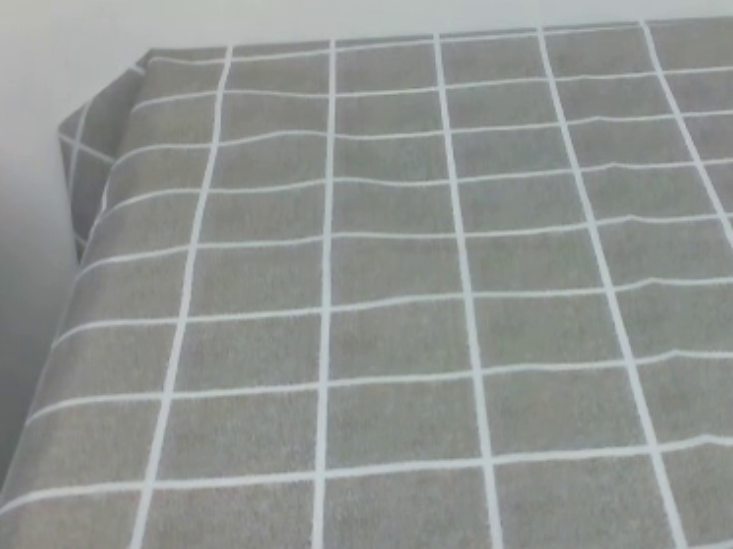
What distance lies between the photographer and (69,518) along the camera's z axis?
0.338m

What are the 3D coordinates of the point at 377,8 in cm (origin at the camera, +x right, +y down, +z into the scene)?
(0.5, -12.3, 56.0)

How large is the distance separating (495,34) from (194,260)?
206mm

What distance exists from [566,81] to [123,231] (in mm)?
202

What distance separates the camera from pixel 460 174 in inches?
18.47

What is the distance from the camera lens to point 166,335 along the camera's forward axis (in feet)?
1.320

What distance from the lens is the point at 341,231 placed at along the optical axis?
17.46 inches

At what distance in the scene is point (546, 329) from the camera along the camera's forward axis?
1.273 ft

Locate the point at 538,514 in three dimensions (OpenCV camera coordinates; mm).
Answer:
(47, 66, 323)

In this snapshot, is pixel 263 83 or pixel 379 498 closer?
pixel 379 498

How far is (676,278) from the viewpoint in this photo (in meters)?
0.403

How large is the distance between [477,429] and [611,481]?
0.044 metres

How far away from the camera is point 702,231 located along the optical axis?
0.424 m

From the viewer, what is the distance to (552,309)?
0.396m

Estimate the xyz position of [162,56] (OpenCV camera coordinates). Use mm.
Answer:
(-94, -101, 571)

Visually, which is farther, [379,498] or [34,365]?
[34,365]

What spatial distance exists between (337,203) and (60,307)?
0.266m

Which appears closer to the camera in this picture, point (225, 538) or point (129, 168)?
point (225, 538)

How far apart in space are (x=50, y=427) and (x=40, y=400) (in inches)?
0.69

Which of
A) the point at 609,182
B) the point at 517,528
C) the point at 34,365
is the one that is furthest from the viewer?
the point at 34,365

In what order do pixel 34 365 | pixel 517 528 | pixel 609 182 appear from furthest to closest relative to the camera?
pixel 34 365 > pixel 609 182 > pixel 517 528

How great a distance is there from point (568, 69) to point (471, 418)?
0.226m

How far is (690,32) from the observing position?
54.7 centimetres
